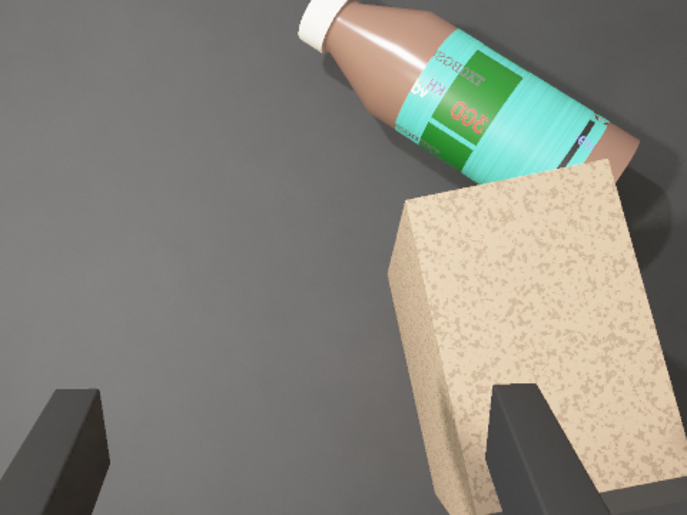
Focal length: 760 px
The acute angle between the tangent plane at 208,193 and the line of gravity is 90°.
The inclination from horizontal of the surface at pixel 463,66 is 8°.
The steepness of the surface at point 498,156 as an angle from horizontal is 46°.
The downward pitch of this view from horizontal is 80°.
